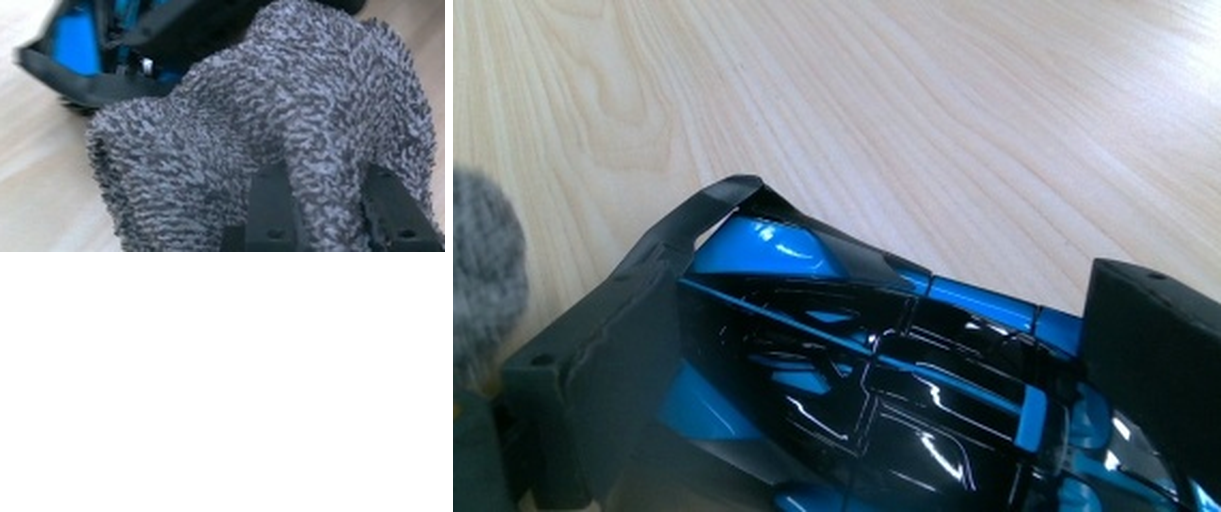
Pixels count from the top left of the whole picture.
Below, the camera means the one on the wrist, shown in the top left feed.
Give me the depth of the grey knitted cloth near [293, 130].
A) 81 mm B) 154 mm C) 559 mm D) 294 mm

A) 81 mm

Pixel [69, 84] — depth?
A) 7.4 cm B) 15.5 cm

B) 15.5 cm

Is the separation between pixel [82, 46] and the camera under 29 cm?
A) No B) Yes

B) Yes

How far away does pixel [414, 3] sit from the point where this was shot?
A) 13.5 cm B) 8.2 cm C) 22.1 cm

C) 22.1 cm

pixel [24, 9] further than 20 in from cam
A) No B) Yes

A) No

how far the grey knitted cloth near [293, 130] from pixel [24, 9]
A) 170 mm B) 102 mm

A) 170 mm

